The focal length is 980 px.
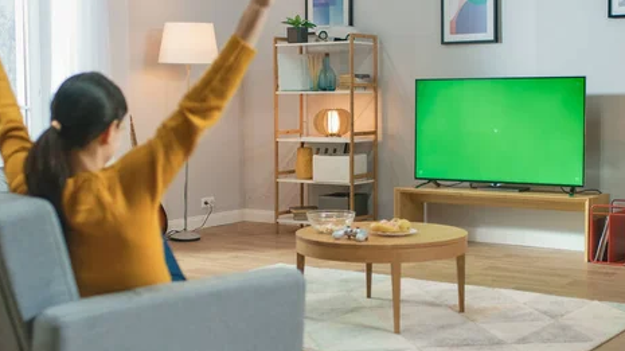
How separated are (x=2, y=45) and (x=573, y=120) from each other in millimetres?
3570

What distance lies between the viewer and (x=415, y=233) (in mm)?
4431

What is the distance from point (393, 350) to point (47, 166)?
219cm

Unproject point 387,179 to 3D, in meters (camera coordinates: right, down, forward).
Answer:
(0.56, 0.03, 7.26)

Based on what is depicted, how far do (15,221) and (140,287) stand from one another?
1.06 ft

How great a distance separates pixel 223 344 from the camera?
2187mm

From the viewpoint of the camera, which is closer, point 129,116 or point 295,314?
point 295,314

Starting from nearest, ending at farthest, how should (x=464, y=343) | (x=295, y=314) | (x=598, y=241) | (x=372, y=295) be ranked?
(x=295, y=314) → (x=464, y=343) → (x=372, y=295) → (x=598, y=241)

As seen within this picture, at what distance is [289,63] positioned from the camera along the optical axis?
7.16 metres

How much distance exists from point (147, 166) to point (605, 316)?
120 inches

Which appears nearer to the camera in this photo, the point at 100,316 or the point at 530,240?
the point at 100,316

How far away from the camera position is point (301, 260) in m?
4.53

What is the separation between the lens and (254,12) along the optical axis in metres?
1.93

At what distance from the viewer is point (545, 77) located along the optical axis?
627 centimetres

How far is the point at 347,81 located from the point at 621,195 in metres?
2.01

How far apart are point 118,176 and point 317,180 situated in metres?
5.09

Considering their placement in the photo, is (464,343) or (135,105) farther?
(135,105)

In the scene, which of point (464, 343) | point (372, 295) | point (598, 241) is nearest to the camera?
point (464, 343)

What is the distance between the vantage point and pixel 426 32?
697 centimetres

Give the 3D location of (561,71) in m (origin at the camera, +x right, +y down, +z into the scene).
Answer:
(1.62, -0.68, 6.42)

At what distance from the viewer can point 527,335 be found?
4156 millimetres

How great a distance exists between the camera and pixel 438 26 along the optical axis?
6.91 meters

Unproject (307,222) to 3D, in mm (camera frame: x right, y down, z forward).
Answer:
(-40, 344, 7197)
